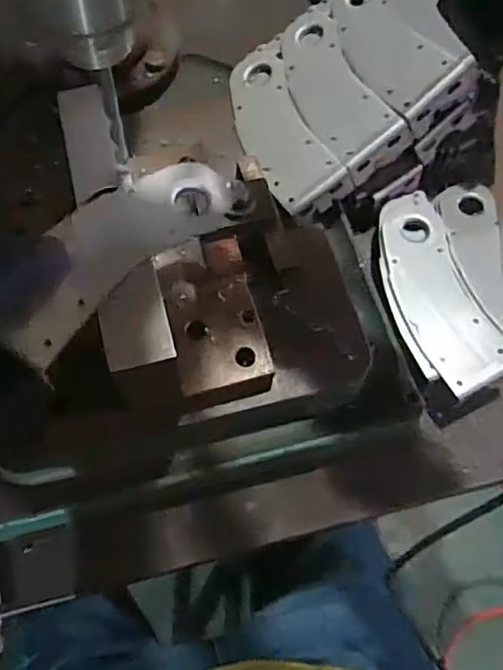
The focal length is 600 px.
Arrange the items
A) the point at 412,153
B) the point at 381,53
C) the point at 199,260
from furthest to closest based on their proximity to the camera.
the point at 412,153 > the point at 381,53 > the point at 199,260

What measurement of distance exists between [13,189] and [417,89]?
35.4 centimetres

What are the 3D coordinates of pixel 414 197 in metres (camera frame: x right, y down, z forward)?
(0.153, -0.133, 0.569)

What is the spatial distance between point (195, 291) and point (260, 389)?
8.9 centimetres

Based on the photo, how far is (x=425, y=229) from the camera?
0.555m

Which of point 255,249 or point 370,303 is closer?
point 255,249

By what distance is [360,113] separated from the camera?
50.8cm

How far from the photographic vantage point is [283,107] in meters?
0.535

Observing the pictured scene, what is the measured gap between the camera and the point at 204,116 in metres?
0.561

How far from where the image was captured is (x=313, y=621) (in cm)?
60.8

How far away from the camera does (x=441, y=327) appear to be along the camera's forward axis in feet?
1.682

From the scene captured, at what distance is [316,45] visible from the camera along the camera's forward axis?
0.543 m

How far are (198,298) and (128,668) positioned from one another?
392 millimetres

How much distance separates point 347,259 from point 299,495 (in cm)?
20.3

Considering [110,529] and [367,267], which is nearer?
[110,529]

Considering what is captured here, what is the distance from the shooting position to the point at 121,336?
34.6cm

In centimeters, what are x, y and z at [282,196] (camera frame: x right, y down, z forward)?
(2.6, -12.2, 51.0)

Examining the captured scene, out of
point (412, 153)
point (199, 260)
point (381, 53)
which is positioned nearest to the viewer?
point (199, 260)

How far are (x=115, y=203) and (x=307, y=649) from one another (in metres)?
0.446

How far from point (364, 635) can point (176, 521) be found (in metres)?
0.224

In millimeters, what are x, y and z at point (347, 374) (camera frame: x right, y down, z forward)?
(74, 28, 488)

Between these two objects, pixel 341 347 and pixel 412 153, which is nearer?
pixel 341 347

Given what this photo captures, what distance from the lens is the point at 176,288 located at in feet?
1.501
